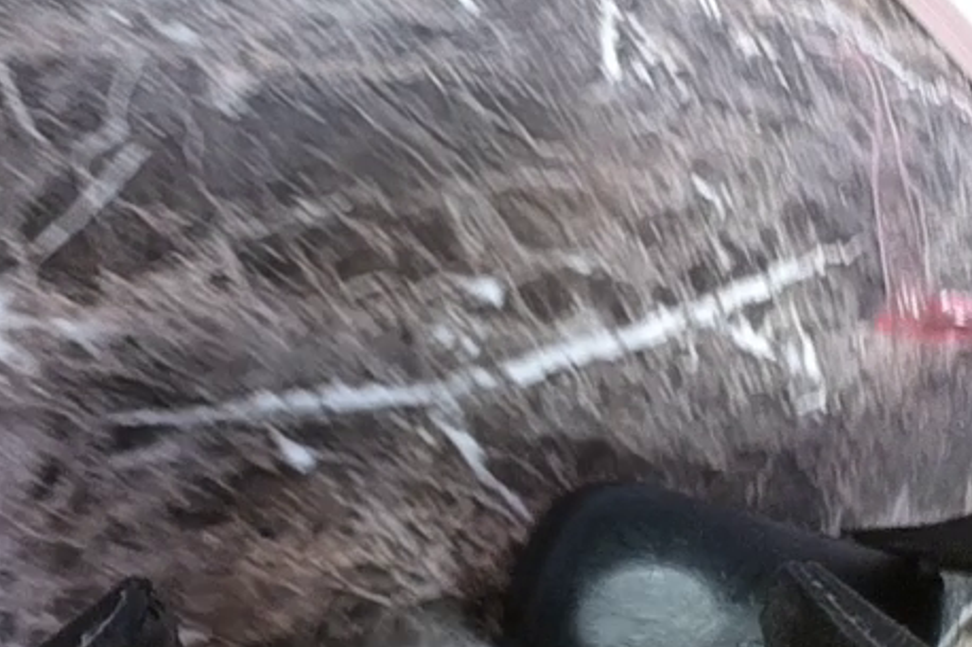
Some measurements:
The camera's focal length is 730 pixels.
Operator: For alignment with the translucent red-pink sunglasses at (953, 321), is a rightward move of the end effector required?
Robot: yes
Operator: From this vantage point, how far off is the translucent red-pink sunglasses at (953, 321) (mm)?
Robot: Looks like 275 mm.
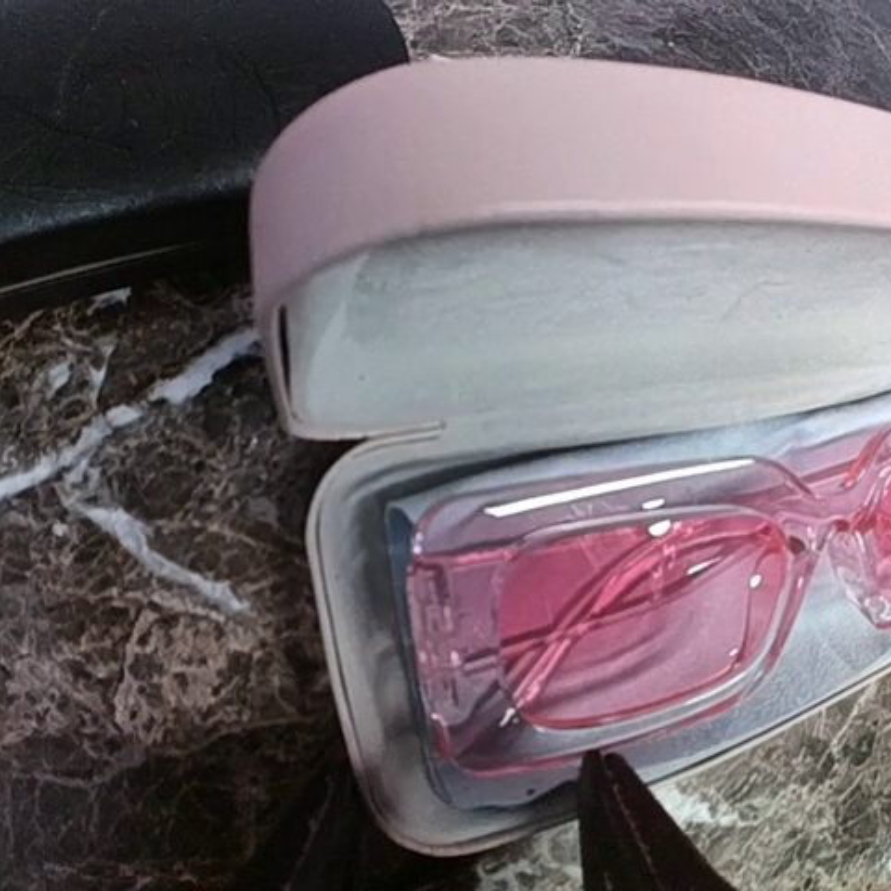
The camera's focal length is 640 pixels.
Operator: For alignment with the translucent red-pink sunglasses at (659, 615), is a rightward move of the end effector required?
Robot: yes
Operator: From this vantage point, how far off is the pink oblong hard case at (346, 615) (mm)?
Robot: Looks like 91 mm.
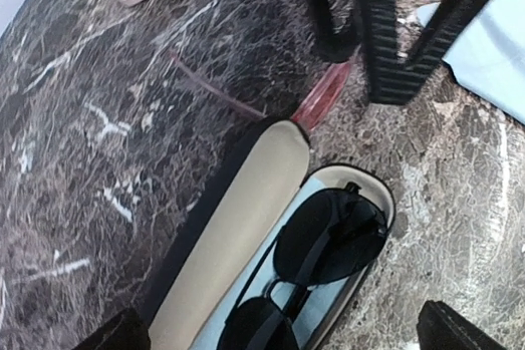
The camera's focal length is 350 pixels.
Operator: For alignment with the open black case at (374, 189), is a rightward move of the end effector required?
Robot: yes
Operator: From this vantage point, how far off is the black sunglasses at (305, 272) (mm)?
Robot: Looks like 175 mm.
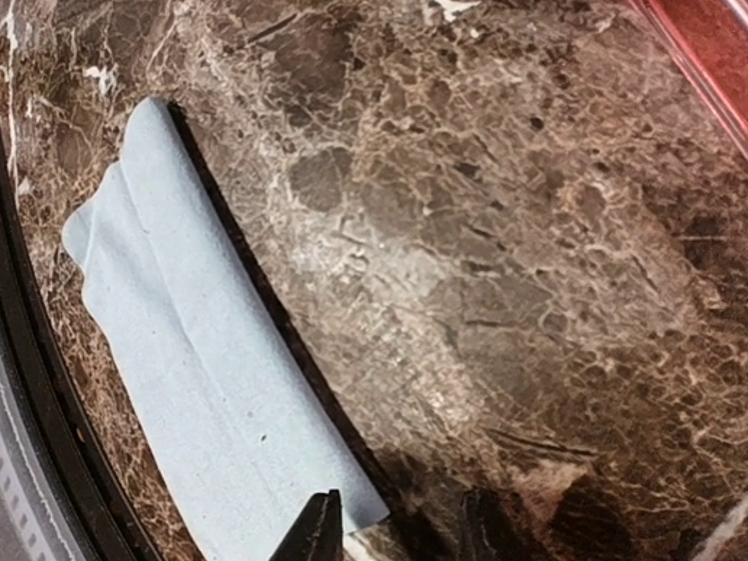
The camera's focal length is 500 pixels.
Operator: For alignment with the pink sunglasses at (741, 48), is a rightward move of the end effector required?
Robot: yes
Operator: From this vantage point, how far off is the pink sunglasses at (741, 48) (mm)?
Robot: Looks like 78 mm.
